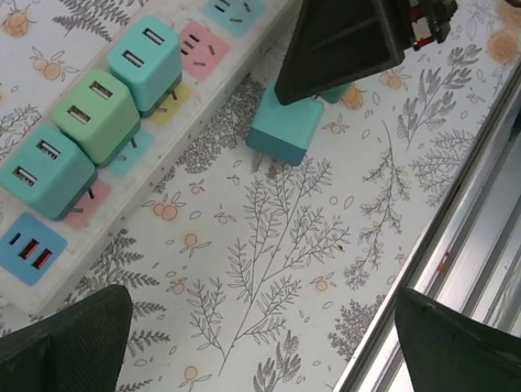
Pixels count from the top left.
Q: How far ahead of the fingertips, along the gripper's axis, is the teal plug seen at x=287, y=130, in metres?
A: 0.161 m in the pointing direction.
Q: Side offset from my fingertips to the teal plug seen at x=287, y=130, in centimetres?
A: About 1.7 cm to the right, I think.
